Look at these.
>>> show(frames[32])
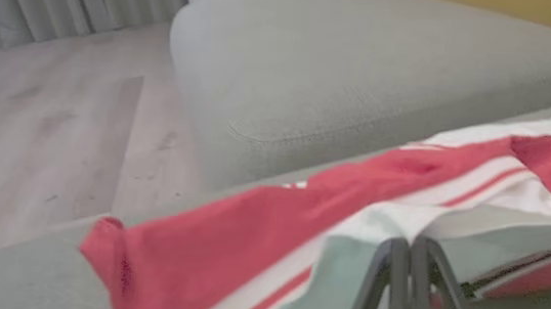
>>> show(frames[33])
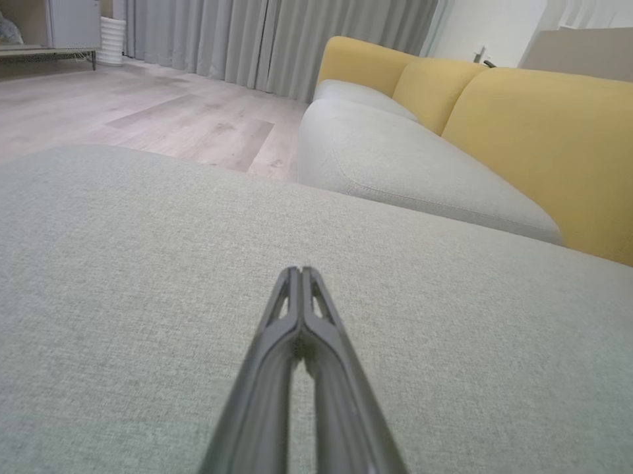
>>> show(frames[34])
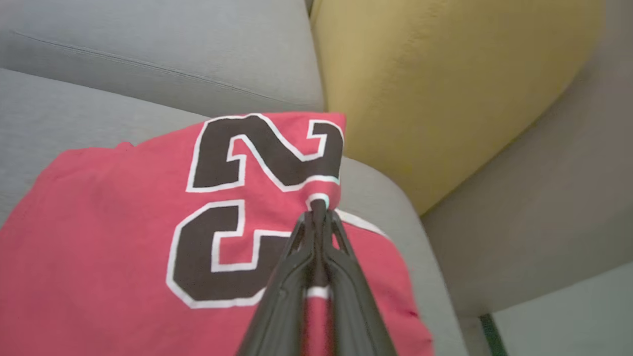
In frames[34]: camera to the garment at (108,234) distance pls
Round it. 0.16 metres
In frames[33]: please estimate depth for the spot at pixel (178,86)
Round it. 2.62 metres
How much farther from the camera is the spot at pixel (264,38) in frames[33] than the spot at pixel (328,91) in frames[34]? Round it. 2.66 metres
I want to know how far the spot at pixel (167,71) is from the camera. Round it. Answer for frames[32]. 2.34 metres
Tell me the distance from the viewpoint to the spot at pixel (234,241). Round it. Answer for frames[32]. 0.18 metres
